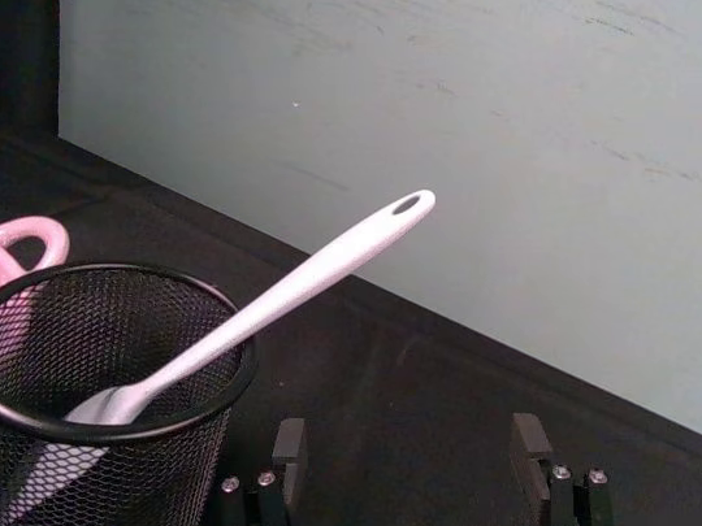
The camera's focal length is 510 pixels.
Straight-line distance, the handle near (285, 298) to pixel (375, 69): 56.7cm.
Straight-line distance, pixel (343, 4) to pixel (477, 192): 30.8cm.
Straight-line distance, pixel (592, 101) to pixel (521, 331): 34.0cm.
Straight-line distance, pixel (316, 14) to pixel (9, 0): 45.9cm.
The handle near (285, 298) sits 18.6cm from the camera.
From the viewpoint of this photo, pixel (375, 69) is 68.0cm away.
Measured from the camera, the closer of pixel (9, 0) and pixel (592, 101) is pixel (592, 101).
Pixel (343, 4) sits 66.0cm from the camera.
